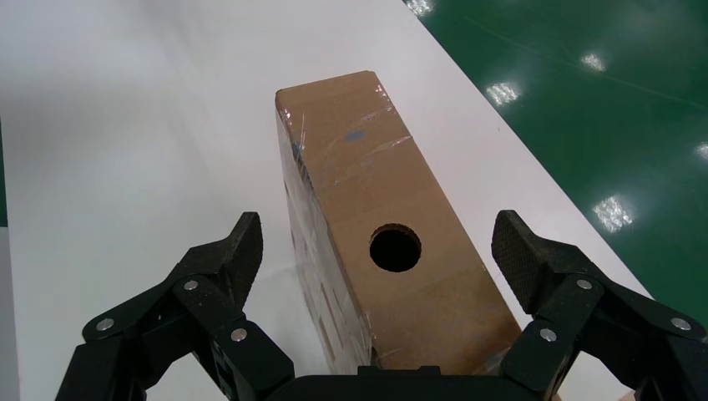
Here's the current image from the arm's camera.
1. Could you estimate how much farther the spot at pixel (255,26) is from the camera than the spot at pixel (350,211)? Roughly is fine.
37 cm
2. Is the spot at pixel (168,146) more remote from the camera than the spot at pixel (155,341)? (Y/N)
Y
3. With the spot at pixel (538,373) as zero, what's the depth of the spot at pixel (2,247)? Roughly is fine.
29 cm
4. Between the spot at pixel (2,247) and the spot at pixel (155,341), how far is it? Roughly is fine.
40 cm
